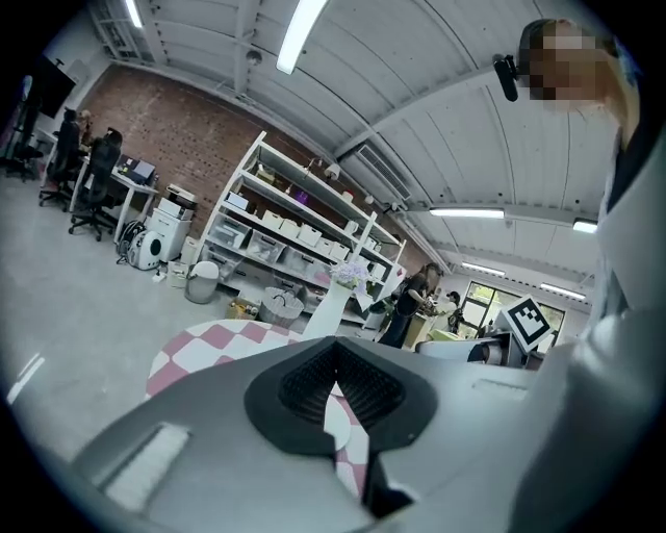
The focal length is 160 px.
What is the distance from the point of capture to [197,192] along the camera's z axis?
1706 millimetres

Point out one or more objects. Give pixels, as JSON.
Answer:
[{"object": "table", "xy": [197, 349]}]

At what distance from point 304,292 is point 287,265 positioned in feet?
1.424

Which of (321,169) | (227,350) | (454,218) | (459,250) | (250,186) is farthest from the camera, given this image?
(459,250)

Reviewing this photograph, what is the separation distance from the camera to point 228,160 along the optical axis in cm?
181.4

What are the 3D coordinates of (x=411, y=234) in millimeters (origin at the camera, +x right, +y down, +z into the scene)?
(1999, -765, 3879)

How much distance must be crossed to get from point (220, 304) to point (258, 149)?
193.8 cm

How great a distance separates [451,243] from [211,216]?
17.387ft

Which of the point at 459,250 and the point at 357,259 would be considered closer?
the point at 357,259

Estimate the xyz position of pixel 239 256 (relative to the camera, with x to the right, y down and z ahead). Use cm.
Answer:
(-116.6, -8.6, 174.1)

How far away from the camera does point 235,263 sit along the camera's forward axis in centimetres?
163.2

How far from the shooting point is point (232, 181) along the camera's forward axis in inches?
57.09

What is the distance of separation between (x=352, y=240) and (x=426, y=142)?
5.891 ft

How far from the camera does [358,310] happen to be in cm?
320.7

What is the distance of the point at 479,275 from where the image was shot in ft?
14.758

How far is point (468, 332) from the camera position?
4.285m

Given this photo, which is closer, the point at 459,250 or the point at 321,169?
the point at 321,169

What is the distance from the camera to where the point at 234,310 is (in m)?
1.296
